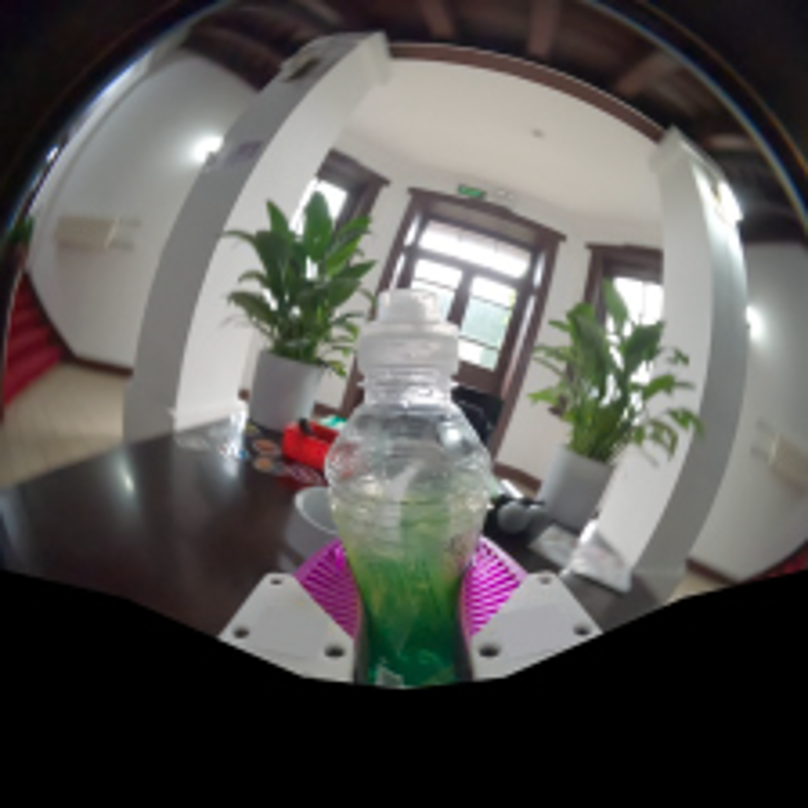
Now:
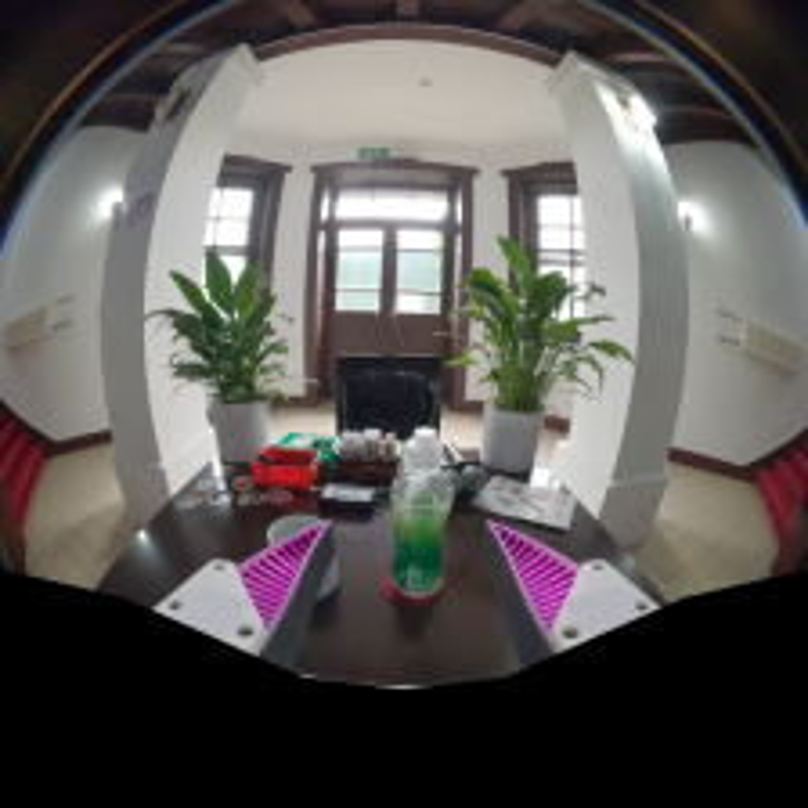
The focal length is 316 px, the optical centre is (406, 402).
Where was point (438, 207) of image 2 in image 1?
[518, 264]
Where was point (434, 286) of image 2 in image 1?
[496, 342]
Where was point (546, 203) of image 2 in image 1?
[621, 285]
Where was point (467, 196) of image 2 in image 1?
[549, 260]
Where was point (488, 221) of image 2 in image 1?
[564, 290]
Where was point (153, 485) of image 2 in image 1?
[157, 430]
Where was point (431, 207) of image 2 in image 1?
[511, 263]
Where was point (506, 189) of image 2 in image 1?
[588, 262]
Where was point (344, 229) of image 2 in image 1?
[424, 259]
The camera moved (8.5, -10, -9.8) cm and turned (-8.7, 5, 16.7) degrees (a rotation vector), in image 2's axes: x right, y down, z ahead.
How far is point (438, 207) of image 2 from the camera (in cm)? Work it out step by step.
Same point in image 1: (518, 264)
Lens distortion: too large to triangulate
Estimated depth ≈ 323.4 cm
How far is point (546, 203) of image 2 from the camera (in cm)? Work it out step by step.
Same point in image 1: (621, 285)
Lens distortion: too large to triangulate
Estimated depth ≈ 276.1 cm
